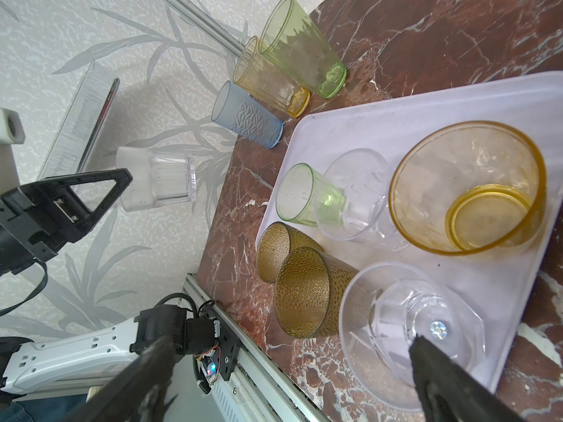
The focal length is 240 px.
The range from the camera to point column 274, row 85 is 44.4 cm.
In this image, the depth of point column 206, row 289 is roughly 64.4 cm.
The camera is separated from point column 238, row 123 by 49.2 cm.
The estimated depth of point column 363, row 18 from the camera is 42.2 cm.
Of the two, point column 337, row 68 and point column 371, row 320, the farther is point column 337, row 68.
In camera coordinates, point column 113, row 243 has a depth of 68.5 cm.
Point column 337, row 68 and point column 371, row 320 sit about 37.2 cm from each other.
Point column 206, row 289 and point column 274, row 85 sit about 49.8 cm from each other.
